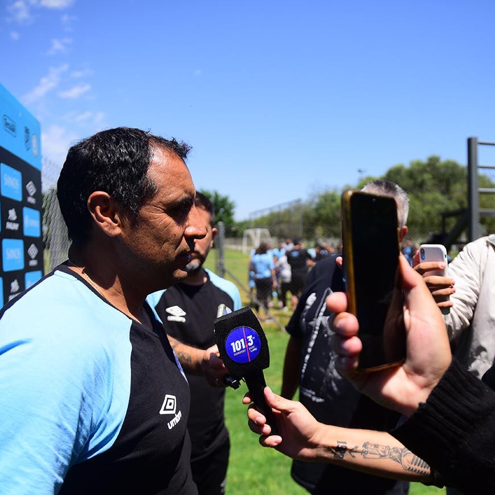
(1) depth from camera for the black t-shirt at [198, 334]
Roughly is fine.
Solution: Approx. 1.6 meters.
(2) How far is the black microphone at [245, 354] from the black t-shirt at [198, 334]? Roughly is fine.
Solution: Approx. 0.8 meters.
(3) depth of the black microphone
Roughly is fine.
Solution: Approx. 0.9 meters.
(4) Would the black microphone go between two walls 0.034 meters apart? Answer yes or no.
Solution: No.
